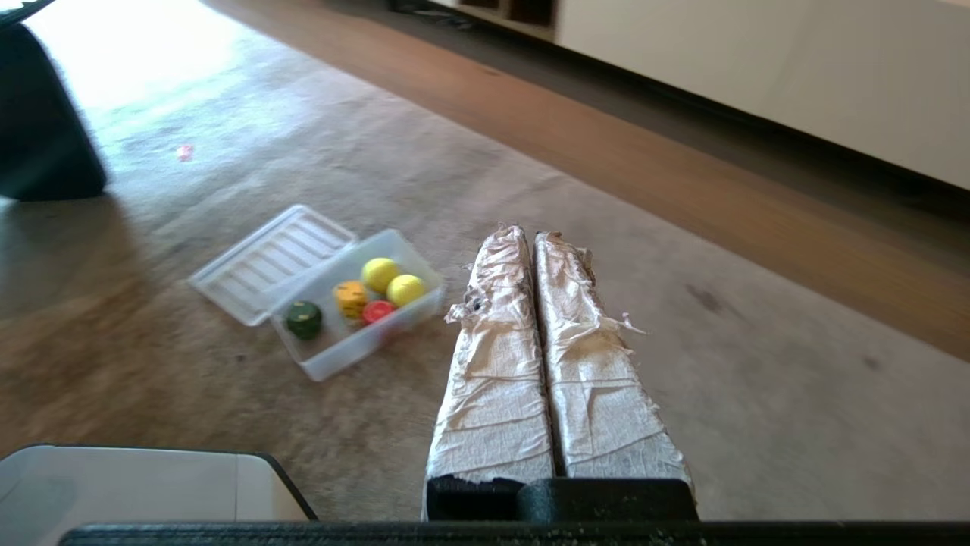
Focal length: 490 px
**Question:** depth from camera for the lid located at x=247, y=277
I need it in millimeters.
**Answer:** roughly 939 mm

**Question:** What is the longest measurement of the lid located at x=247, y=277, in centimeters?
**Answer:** roughly 27.4 cm

